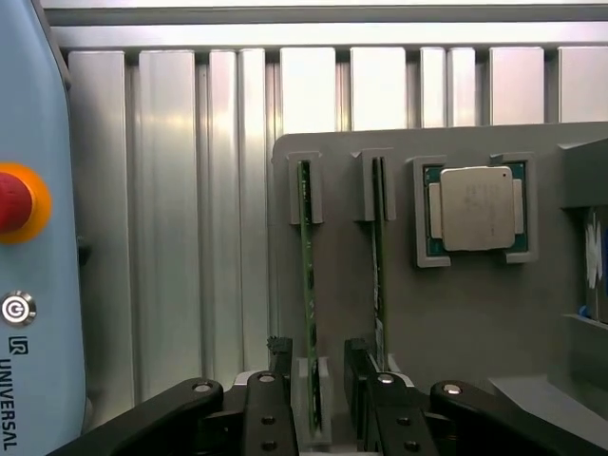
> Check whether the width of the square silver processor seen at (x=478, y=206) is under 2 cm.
no
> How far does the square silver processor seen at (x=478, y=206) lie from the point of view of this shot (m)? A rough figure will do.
0.19 m
